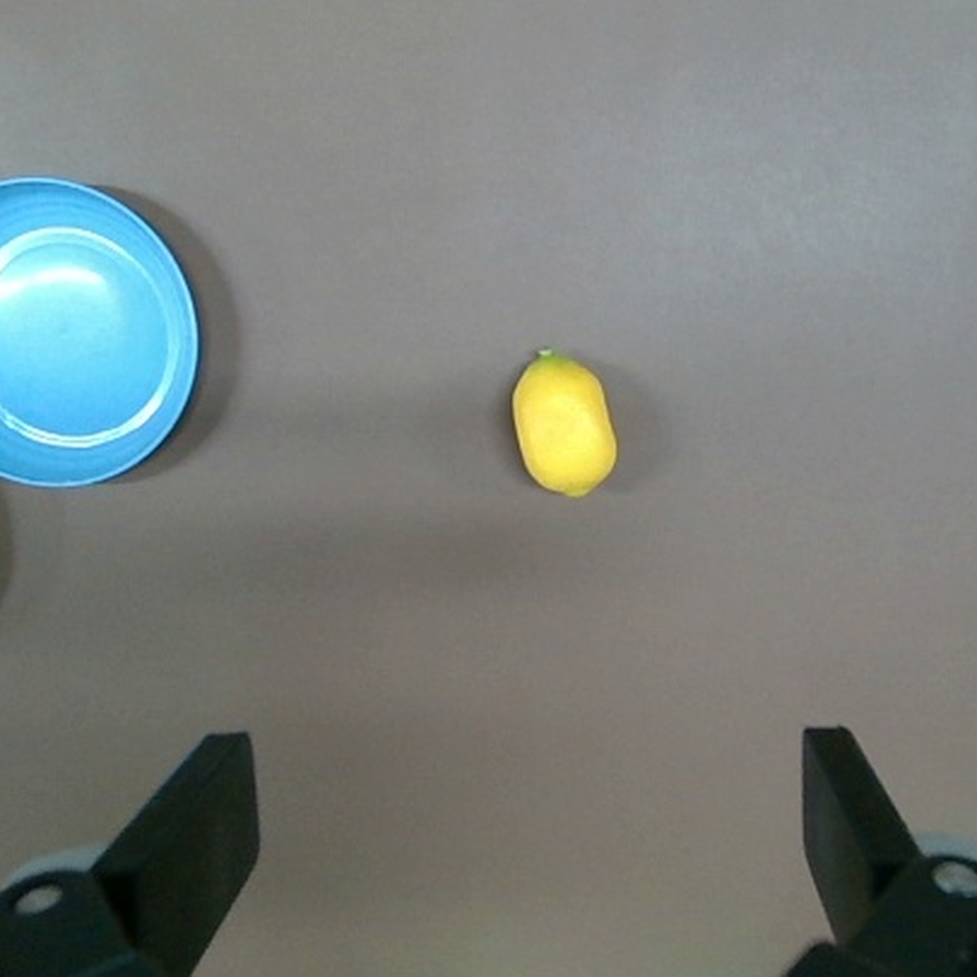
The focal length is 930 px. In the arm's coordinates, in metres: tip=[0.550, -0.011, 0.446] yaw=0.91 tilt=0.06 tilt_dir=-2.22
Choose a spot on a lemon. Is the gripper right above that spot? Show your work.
Lemon: at (569, 446)
Where the gripper would land: (605, 426)
Offset right in the image ≈ -0.021 m
Offset up in the image ≈ -0.010 m
Image right, in the arm's axes = (cos(yaw), sin(yaw)) = (cos(0.91), sin(0.91)) = (0.614, 0.790)
Image up, in the arm's axes = (-sin(yaw), cos(yaw)) = (-0.790, 0.614)
Move = offset right × image right + offset up × image up = -0.021 × (0.614, 0.790) + (-0.010) × (-0.790, 0.614) = (-0.005, -0.023) m
Target = tip + move = (0.550, -0.011) + (-0.005, -0.023) = (0.545, -0.034) m
Length of the move = √((-0.005)² + (-0.023)²) = 0.024 m
Lined up (within 0.02 m)? 0.024 ≥ 0.02, so no
